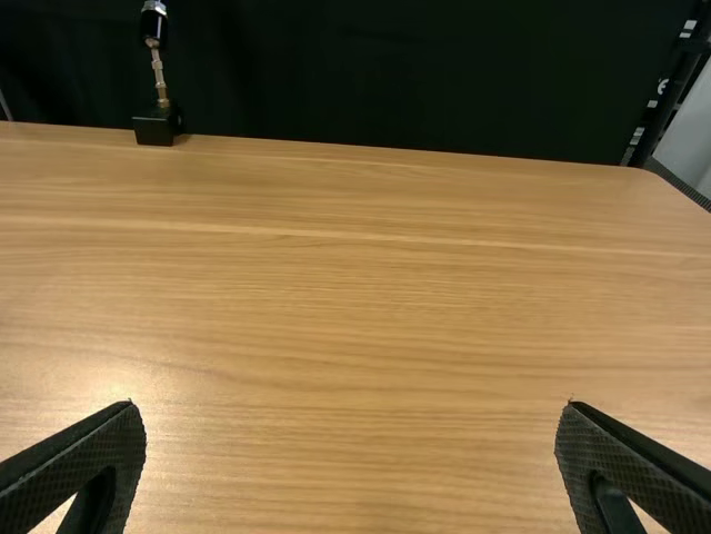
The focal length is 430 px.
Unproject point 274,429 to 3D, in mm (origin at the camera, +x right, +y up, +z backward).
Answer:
(-43, -93, -249)

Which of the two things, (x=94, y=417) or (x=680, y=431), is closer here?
(x=94, y=417)

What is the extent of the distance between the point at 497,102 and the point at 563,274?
1.591ft

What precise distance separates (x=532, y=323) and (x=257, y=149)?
0.40 m

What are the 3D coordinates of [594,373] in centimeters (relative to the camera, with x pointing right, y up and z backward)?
(17.4, -7.4, -30.2)

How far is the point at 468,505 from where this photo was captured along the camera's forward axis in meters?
0.22

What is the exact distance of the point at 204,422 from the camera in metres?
0.25

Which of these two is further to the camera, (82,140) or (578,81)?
(578,81)

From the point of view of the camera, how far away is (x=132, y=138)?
56.3 centimetres

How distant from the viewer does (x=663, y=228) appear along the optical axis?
48.3 cm

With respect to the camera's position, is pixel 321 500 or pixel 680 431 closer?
pixel 321 500

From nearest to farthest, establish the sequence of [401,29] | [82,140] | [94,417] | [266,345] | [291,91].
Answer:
[94,417] < [266,345] < [82,140] < [401,29] < [291,91]

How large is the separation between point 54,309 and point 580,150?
88.6 centimetres

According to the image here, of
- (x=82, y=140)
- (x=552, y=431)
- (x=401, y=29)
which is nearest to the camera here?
(x=552, y=431)

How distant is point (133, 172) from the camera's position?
486mm

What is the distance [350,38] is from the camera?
700mm

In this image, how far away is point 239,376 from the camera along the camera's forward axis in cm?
27.6

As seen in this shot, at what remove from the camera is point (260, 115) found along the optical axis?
2.530ft

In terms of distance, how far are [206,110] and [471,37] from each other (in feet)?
1.54

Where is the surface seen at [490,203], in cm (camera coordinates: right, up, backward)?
(16.4, 7.6, -49.7)

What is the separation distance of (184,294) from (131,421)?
0.26 metres

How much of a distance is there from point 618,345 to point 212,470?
300mm

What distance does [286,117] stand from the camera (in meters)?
0.77
